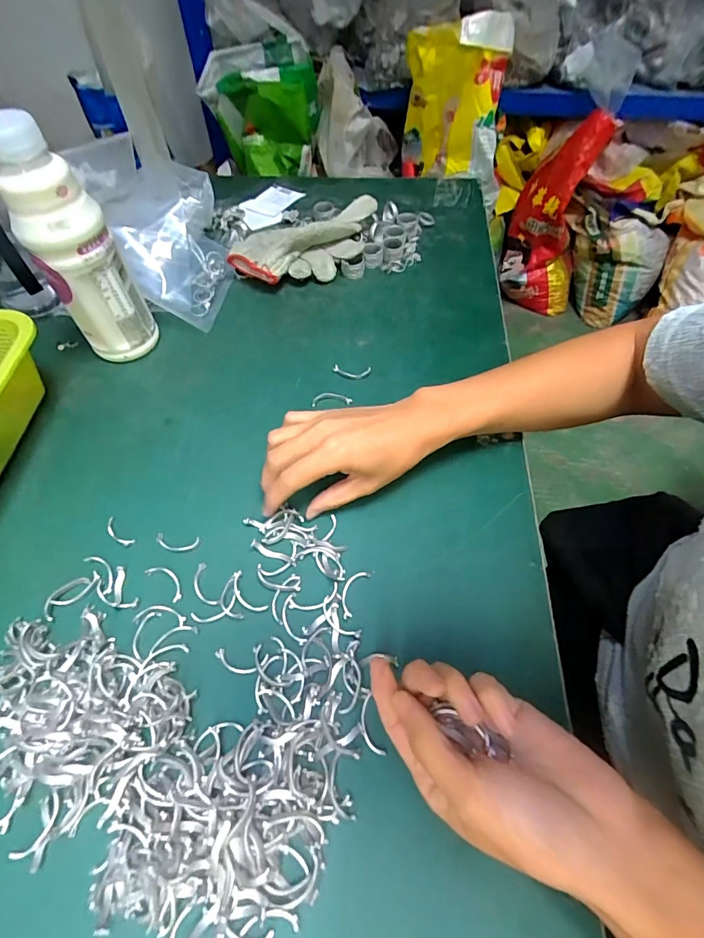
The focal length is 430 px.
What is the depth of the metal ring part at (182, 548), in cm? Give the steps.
Edges: (156, 539), (199, 544)
Real span ~ 3.4 cm
Span in the image = sqrt((199 - 156)**2 + (544 - 539)**2) = 43 px
Depth = focal length * real span / span in the image = 430 * 3.4 / 43 = 34.0 cm
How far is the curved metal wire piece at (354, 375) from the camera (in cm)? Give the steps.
Edges: (332, 371), (370, 373)
Real span ~ 3.8 cm
Span in the image = sqrt((370 - 332)**2 + (373 - 371)**2) = 38 px
Depth = focal length * real span / span in the image = 430 * 3.8 / 38 = 43.0 cm
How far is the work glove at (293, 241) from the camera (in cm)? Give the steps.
Edges: (227, 262), (376, 210)
Real span ~ 18.9 cm
Span in the image = sqrt((376 - 227)**2 + (262 - 210)**2) = 158 px
Depth = focal length * real span / span in the image = 430 * 18.9 / 158 = 51.4 cm
